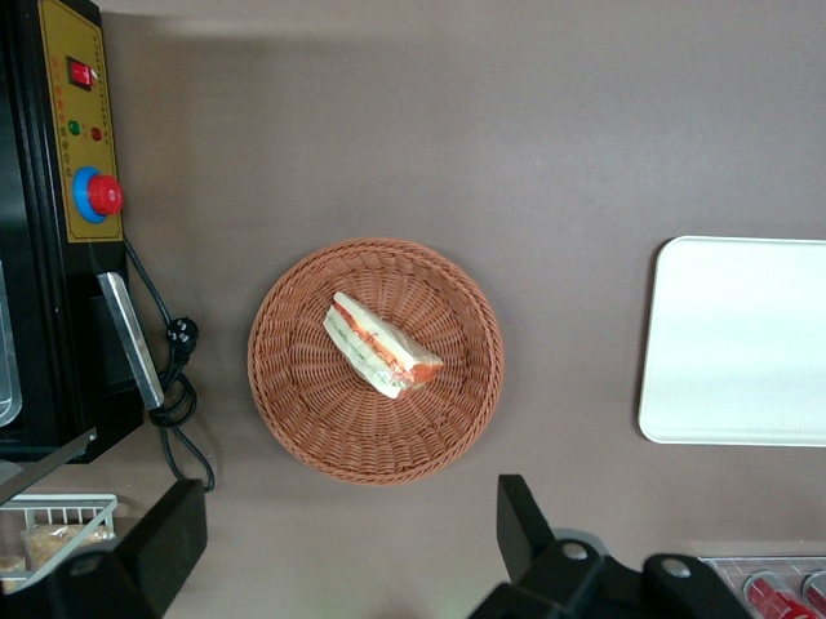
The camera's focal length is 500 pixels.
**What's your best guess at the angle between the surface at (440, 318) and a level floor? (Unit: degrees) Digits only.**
3

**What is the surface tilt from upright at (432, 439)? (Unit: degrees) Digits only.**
42

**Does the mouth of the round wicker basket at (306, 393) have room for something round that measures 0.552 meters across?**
no

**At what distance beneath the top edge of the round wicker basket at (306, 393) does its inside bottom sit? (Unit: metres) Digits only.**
0.044

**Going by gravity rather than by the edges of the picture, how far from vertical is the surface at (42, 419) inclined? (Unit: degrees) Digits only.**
83

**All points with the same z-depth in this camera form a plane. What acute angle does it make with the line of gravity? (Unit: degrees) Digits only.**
81

